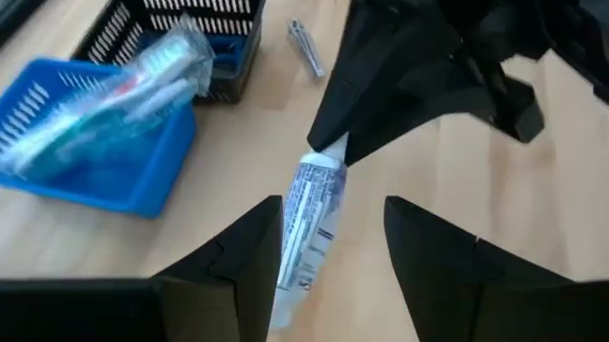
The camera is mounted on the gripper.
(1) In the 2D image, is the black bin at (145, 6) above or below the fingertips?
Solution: Above.
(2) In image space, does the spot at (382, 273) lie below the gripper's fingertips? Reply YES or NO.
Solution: YES.
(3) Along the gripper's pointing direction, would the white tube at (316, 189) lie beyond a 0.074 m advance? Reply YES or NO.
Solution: NO.
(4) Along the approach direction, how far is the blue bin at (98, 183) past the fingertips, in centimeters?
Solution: 16.7 cm.
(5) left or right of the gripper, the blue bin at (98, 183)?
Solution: Left.
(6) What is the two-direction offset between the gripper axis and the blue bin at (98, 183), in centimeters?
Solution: Left: 18.4 cm / down: 6.7 cm.
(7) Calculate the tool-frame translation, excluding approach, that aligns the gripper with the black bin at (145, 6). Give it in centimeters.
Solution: Left: 17.5 cm / up: 7.7 cm.
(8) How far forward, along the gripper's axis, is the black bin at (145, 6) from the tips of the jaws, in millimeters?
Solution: 289 mm.
